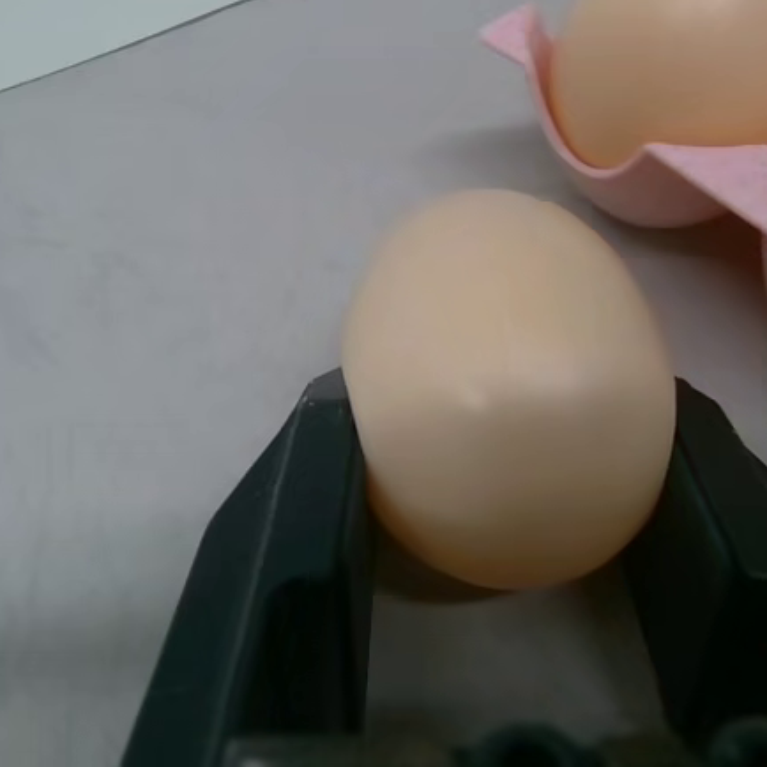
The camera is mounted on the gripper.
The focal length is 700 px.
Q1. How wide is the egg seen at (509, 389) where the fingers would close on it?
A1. 3.5 centimetres wide.

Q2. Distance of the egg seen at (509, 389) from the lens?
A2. 6.5 centimetres or so.

